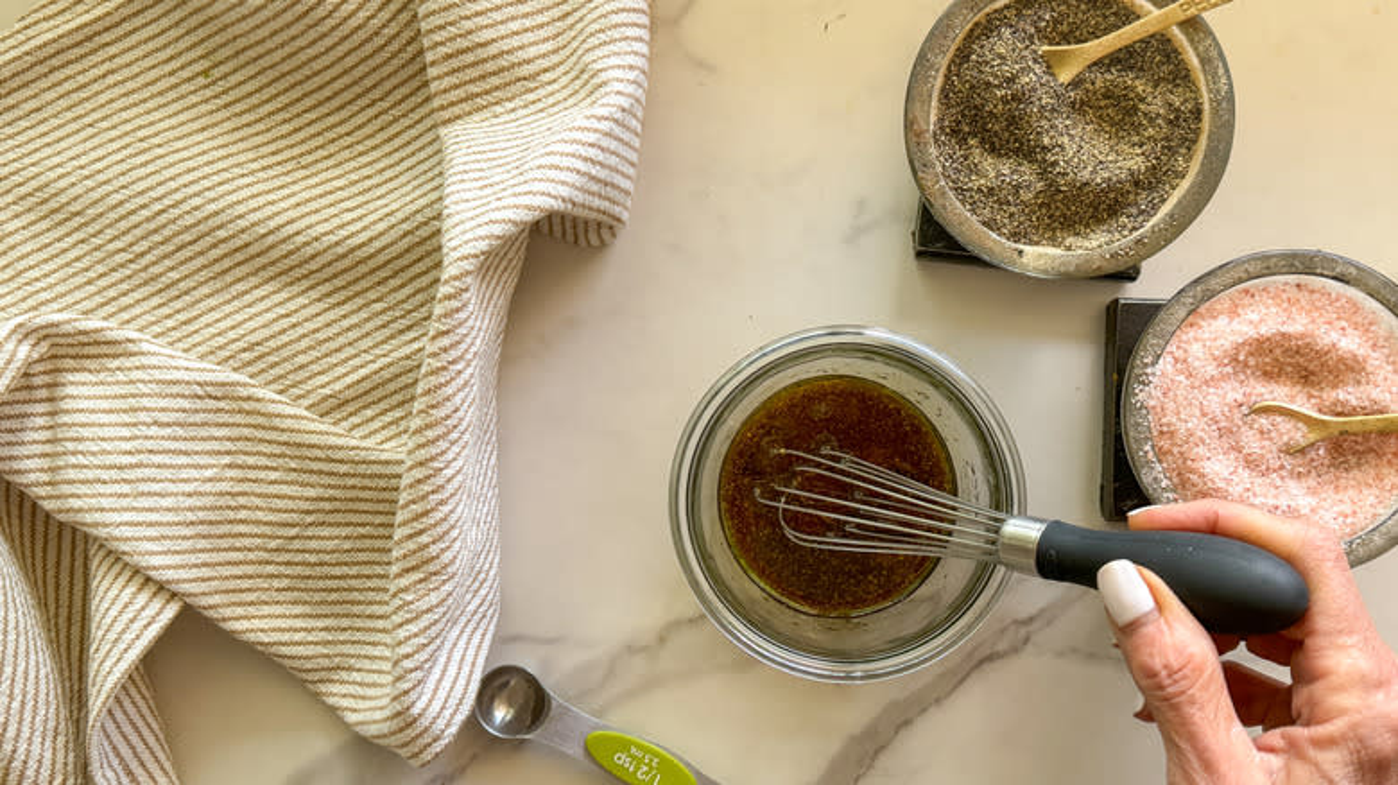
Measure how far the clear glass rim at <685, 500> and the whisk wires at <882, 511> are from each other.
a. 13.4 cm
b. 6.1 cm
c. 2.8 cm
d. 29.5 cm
b.
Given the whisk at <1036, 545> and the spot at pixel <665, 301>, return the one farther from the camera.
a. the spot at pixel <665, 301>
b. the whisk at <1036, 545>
a.
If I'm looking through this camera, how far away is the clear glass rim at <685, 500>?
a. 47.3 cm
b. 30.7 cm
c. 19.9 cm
a.
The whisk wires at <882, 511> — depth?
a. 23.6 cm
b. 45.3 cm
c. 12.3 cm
b.
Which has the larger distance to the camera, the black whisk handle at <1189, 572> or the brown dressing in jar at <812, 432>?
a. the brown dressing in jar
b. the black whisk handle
a.
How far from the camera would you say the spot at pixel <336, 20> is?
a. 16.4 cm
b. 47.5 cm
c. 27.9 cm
b.
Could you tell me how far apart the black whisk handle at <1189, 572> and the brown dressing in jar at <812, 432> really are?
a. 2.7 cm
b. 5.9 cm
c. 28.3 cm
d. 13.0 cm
d.
